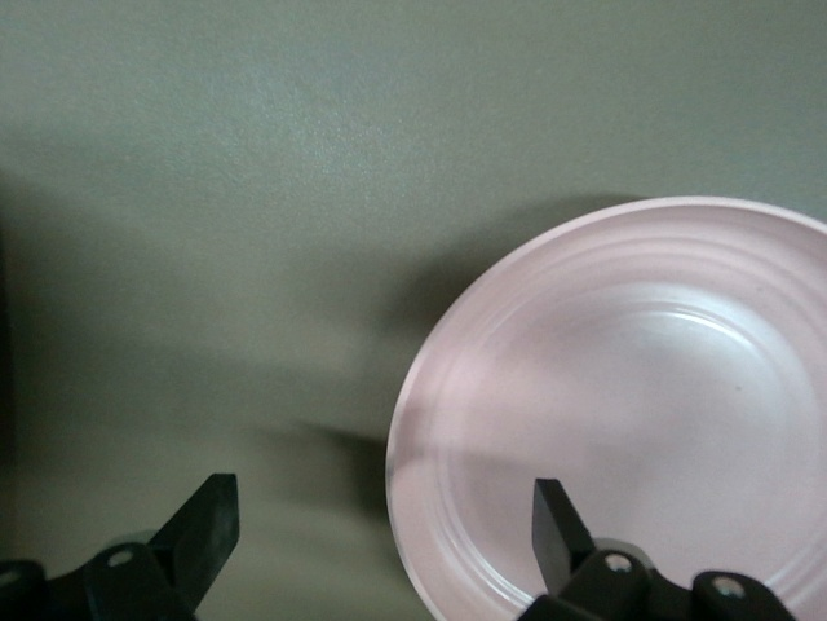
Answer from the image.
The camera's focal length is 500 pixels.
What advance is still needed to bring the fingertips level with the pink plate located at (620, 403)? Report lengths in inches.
about 1.3 in
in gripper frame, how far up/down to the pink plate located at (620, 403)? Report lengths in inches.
1.0 in up
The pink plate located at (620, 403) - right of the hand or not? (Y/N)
Y
